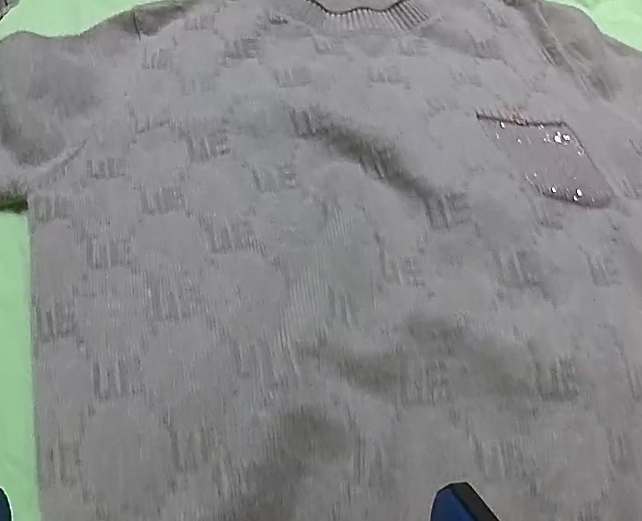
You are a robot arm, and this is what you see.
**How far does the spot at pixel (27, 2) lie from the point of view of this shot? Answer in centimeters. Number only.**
44.3

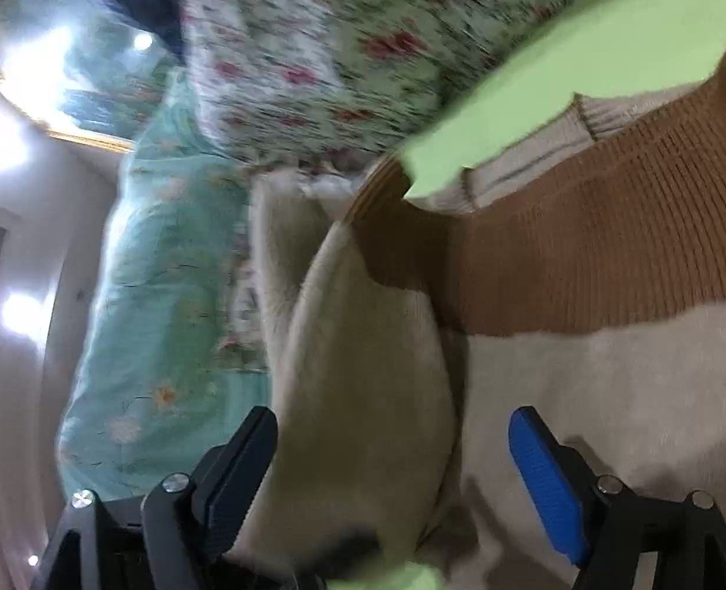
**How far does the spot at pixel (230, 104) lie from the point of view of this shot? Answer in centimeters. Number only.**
46.2

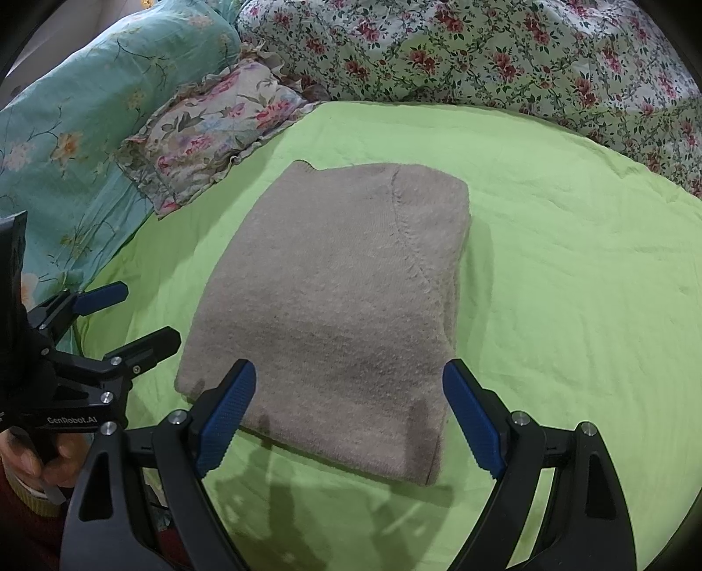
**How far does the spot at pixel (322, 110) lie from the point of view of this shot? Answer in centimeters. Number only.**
47.3

